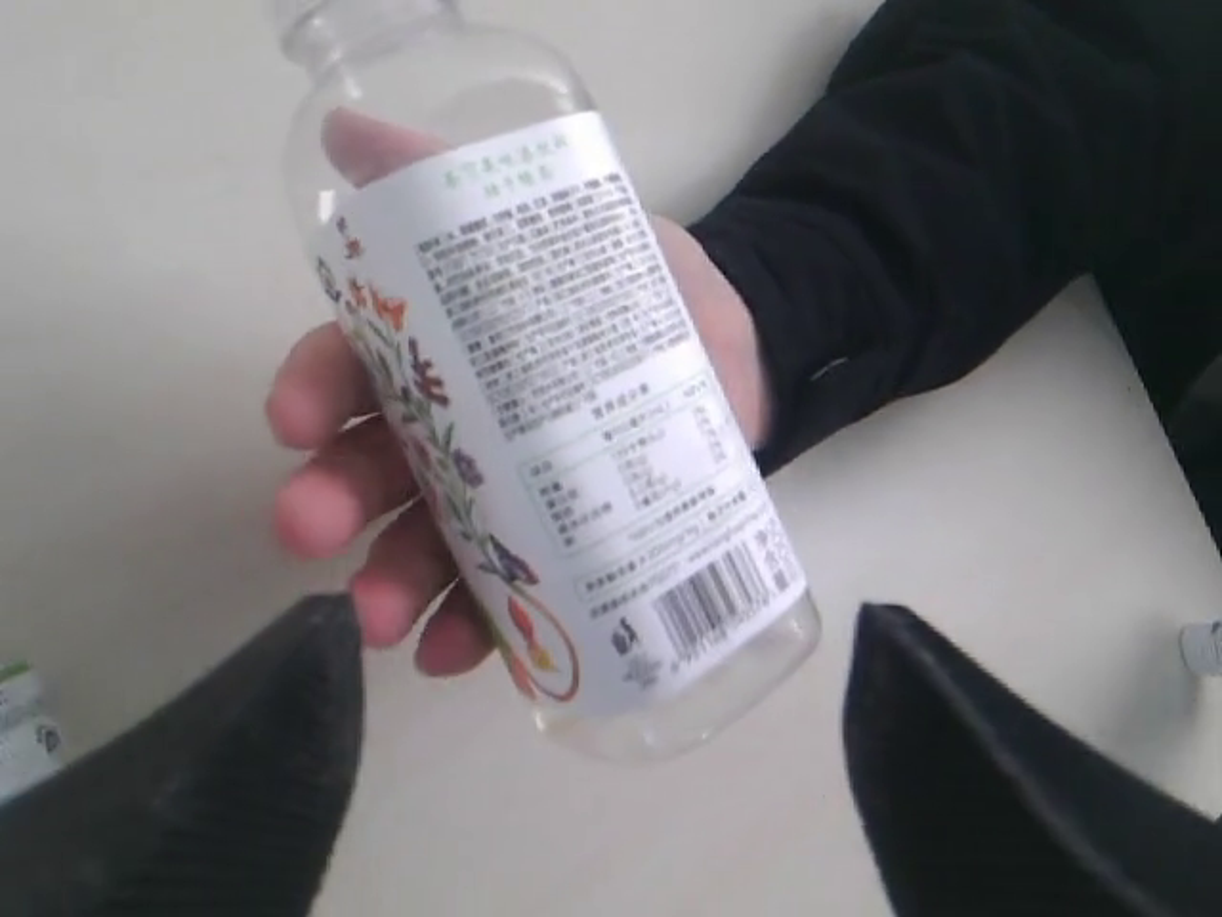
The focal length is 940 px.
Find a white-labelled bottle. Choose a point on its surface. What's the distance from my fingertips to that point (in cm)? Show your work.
Where the fingertips would meet: pixel (620, 666), depth: about 12.0 cm
White-labelled bottle: pixel (482, 243), depth: about 15.1 cm
Forward = object depth - fingertip depth = 15.1 - 12.0 = 3.1 cm
Right of the fingertips: about -2.2 cm
Down from the fingertips: about -6.0 cm
Straight-line distance = sqrt(forward^2 + right^2 + down^2) = sqrt(3.1^2 + (-2.2)^2 + (-6.0)^2) = 7.1 cm
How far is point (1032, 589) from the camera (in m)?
0.474
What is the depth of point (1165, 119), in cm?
39.3
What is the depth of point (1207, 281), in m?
0.504
